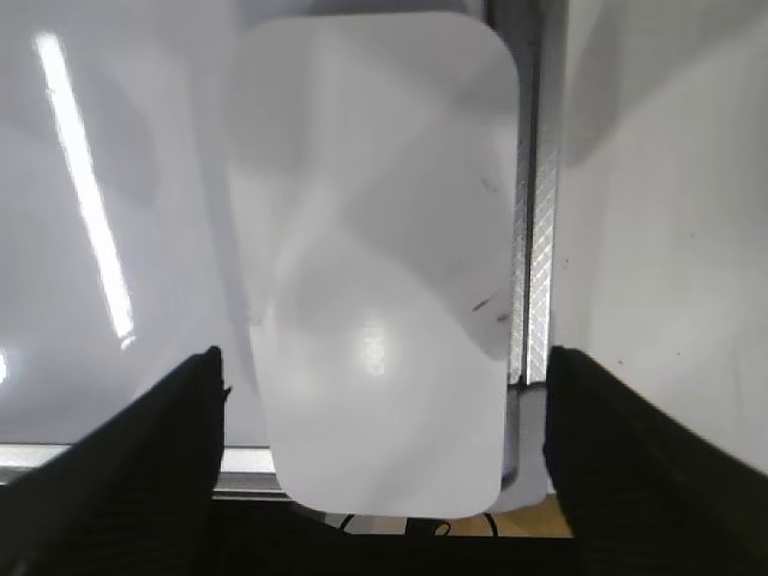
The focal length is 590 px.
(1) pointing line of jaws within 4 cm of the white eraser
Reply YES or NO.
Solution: YES
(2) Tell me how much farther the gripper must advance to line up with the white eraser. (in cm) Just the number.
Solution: 1.7
